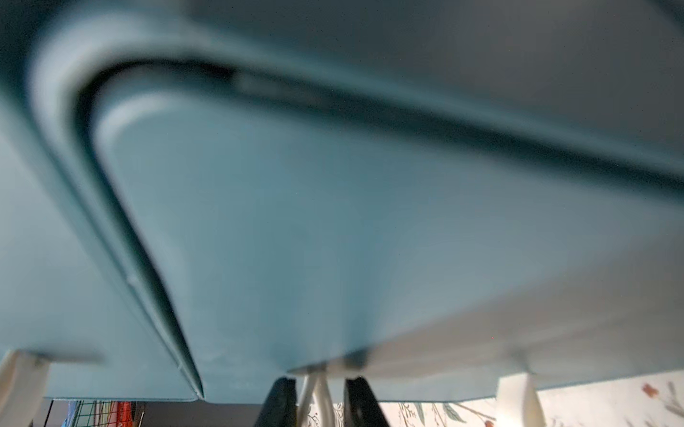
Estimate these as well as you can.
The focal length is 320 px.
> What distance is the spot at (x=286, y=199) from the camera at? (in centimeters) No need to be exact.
About 4 centimeters.
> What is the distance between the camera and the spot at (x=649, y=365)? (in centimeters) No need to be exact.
Looks like 10 centimeters.
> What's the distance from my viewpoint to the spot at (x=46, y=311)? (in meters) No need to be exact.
Somewhere near 0.06 meters.
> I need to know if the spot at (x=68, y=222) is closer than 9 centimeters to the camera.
Yes.
